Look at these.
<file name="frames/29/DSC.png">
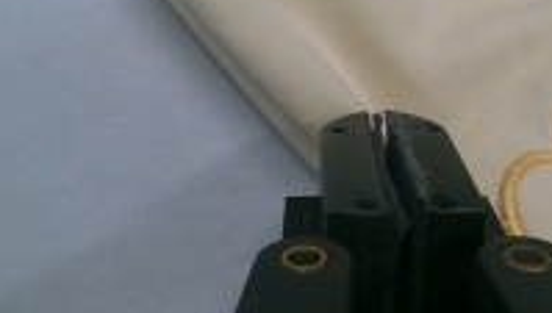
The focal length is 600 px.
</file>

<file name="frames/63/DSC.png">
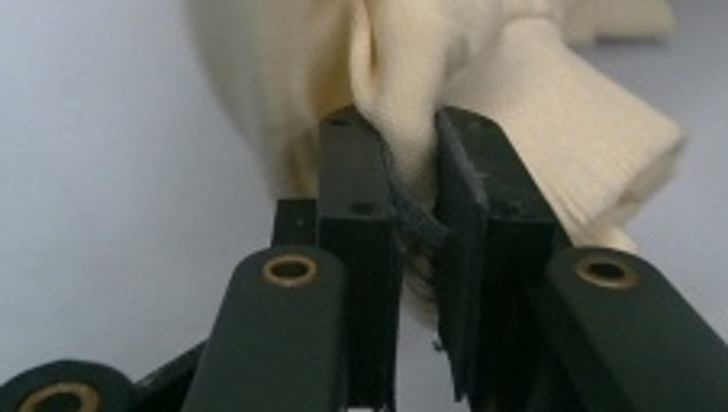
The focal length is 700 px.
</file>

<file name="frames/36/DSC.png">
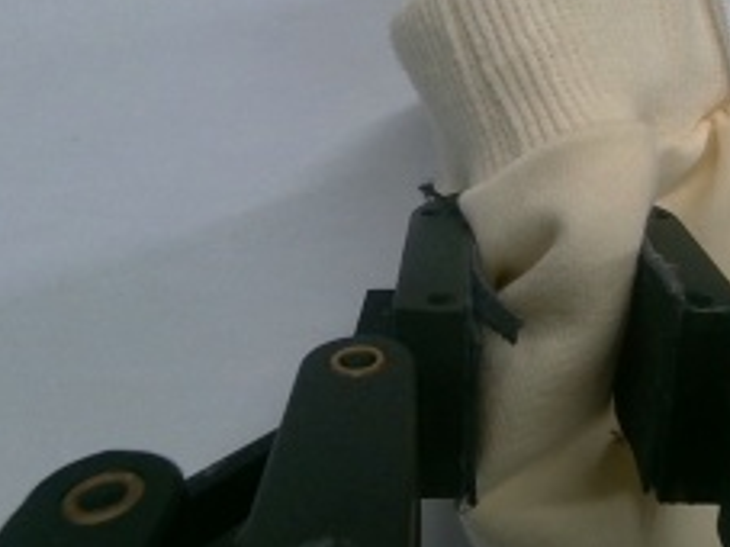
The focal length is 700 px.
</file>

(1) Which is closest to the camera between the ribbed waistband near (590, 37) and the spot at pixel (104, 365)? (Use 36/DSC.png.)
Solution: ribbed waistband near (590, 37)
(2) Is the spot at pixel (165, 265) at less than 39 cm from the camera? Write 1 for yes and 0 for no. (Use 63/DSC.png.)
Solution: 1
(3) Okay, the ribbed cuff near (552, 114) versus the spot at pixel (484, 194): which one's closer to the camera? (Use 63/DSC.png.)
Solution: spot at pixel (484, 194)
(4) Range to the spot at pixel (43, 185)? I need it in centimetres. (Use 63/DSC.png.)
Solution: 19.5
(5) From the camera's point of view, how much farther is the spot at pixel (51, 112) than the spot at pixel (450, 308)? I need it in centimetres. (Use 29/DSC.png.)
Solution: 3.8
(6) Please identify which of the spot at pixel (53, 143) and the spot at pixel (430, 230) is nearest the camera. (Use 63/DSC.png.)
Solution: spot at pixel (430, 230)
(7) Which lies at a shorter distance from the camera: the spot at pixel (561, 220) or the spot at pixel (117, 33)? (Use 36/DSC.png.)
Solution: spot at pixel (561, 220)
